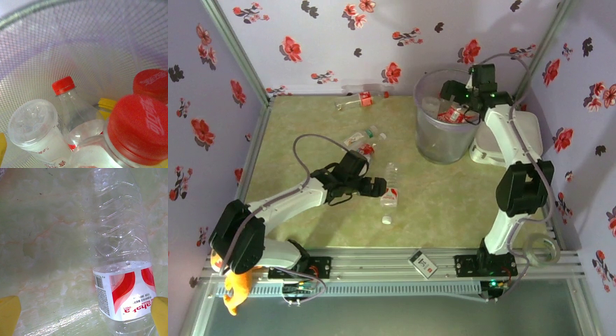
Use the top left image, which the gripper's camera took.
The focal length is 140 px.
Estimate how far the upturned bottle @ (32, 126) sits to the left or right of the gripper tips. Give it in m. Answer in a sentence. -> The lateral shift required before the jaws line up with the upturned bottle @ (32, 126) is 0.051 metres left.
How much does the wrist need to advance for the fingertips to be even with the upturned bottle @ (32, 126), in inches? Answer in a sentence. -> Along where the gripper points, the separation between its tips and the upturned bottle @ (32, 126) is 2.6 inches.
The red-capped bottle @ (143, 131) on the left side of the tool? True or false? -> False
